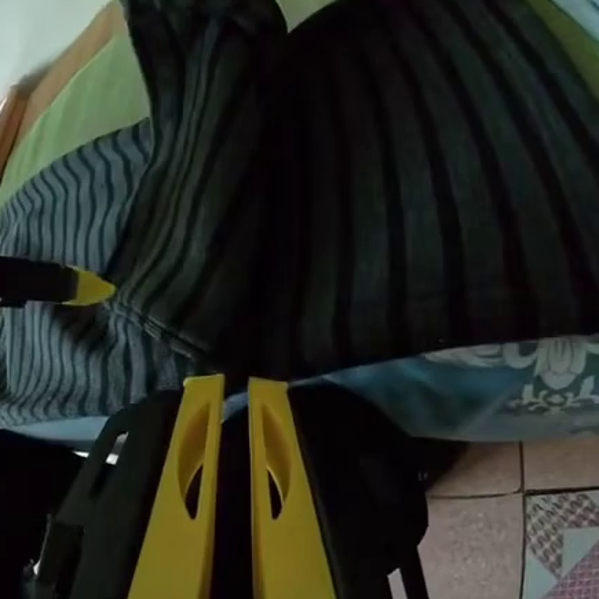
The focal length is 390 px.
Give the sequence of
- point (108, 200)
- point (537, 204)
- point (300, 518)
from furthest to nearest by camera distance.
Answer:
point (108, 200), point (537, 204), point (300, 518)

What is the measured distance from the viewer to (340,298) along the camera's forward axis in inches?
7.06

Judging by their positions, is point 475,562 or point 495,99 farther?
point 475,562

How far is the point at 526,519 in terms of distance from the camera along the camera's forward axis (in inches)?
20.26

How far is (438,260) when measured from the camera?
0.16 metres

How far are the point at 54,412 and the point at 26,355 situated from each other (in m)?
0.12

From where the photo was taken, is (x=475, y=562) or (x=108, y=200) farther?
(x=475, y=562)

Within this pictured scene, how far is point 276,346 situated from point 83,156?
0.32 m

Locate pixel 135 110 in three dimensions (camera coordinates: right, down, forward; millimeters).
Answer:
(-175, -225, 401)

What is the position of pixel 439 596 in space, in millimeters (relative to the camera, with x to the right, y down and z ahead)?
(274, 497, 529)

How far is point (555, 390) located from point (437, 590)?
0.59 m

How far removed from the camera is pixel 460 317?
14.8cm

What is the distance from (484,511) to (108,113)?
822 millimetres

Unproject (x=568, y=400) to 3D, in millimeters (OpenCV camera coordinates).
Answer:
(142, 43, 174)

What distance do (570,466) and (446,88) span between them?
1.969 feet

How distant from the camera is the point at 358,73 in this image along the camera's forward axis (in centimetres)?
22.6

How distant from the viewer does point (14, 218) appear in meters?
0.44

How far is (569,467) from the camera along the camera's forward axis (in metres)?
0.51

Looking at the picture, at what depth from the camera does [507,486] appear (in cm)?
54.8

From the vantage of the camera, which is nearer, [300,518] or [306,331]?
[300,518]

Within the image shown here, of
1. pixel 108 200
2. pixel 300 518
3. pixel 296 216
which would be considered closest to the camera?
pixel 300 518

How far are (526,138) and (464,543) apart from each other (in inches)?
25.16

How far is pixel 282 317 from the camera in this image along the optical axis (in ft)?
0.63
